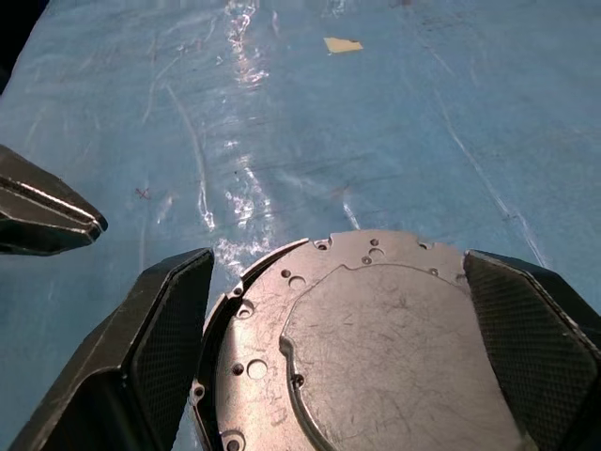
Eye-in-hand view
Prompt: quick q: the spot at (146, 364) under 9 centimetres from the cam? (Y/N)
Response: Y

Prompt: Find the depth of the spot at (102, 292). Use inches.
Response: Around 6.8 inches

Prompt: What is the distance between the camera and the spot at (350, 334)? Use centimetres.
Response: Around 8.6 centimetres

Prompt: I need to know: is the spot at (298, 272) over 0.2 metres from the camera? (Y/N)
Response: N

